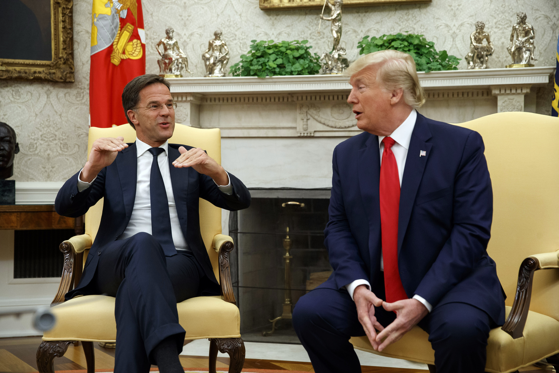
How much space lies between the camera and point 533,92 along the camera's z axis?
3.03 metres

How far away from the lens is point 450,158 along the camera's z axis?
4.80 ft

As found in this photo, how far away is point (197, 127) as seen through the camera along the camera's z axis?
3484mm

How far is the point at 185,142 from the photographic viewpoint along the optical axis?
2.22m

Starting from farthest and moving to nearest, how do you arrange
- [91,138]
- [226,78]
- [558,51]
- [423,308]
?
[226,78] → [558,51] → [91,138] → [423,308]

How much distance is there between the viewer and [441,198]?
144cm

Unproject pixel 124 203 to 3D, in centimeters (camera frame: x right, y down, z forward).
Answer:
(-62, 7, 188)

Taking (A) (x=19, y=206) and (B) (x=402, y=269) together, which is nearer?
(B) (x=402, y=269)

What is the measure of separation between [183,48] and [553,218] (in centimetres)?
273

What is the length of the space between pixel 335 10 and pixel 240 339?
87.7 inches

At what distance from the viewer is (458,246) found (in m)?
1.38

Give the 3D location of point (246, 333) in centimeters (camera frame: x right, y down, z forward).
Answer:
(-22, 98, 311)

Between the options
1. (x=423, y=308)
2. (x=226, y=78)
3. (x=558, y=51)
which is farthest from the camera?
(x=226, y=78)

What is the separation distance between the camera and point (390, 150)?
61.1 inches

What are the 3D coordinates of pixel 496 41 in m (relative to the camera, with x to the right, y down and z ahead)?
(1.44, -0.95, 3.10)

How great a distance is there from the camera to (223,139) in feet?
11.2

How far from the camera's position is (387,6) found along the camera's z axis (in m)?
3.22

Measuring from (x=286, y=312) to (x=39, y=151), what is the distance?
2170 mm

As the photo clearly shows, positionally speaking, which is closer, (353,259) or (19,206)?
(353,259)

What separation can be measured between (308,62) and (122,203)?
1704mm

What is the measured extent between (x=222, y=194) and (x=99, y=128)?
0.76 metres

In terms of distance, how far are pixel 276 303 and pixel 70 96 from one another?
7.08 feet

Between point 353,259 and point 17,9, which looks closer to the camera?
point 353,259
